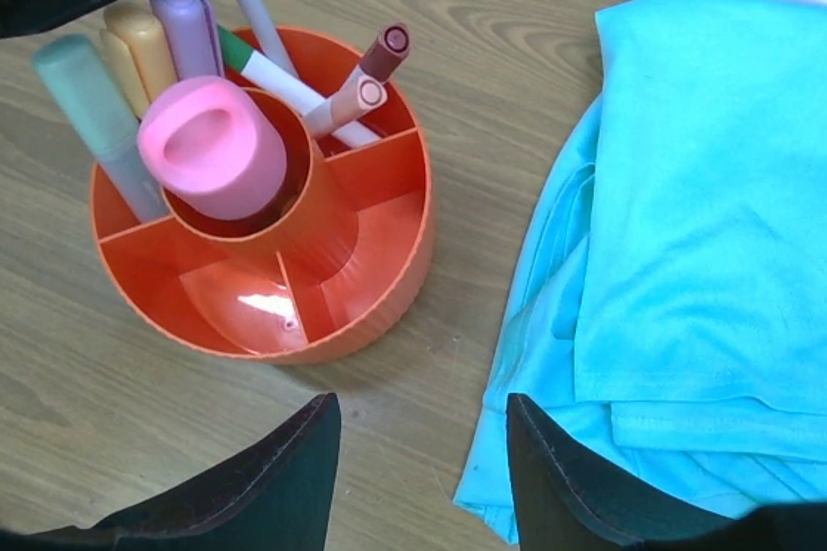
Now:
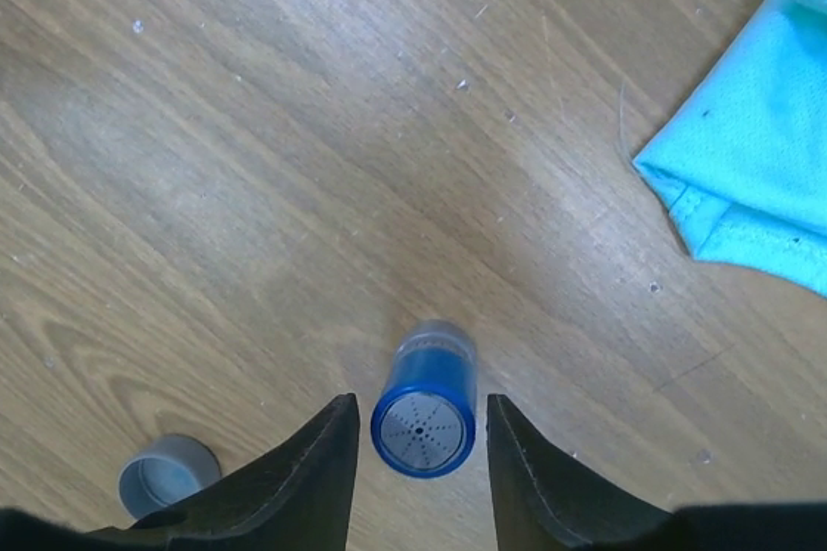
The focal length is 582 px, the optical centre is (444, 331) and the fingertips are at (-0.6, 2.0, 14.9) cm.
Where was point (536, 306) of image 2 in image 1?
out of view
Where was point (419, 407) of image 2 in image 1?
out of view
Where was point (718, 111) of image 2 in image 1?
[482, 464]
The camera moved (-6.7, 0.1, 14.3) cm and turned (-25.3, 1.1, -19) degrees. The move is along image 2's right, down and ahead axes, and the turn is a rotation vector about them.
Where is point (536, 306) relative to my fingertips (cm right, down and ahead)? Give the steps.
In image 1: out of view, so can't triangulate
Depth ≈ 19.9 cm
Right of the camera = (x - centre x) * depth / focal length = (536 - 444) * 19.9 / 582 = 3.1 cm
Down from the camera = (y - centre y) * depth / focal length = (306 - 331) * 19.9 / 582 = -0.9 cm
Offset = (right, down, depth) - fingertips = (3.1, -0.9, 19.9) - (-0.6, 2.0, 14.9) = (3.7, -2.9, 5.0) cm
Would the fingertips close on that exact spot? no
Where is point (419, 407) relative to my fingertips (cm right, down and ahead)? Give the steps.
In image 1: out of view, so can't triangulate
Depth ≈ 14.7 cm
Right of the camera = (x - centre x) * depth / focal length = (419 - 444) * 14.7 / 582 = -0.6 cm
Down from the camera = (y - centre y) * depth / focal length = (407 - 331) * 14.7 / 582 = 1.9 cm
Offset = (right, down, depth) - fingertips = (-0.6, 1.9, 14.7) - (-0.6, 2.0, 14.9) = (0.0, -0.1, -0.2) cm
Would the fingertips close on that exact spot? yes
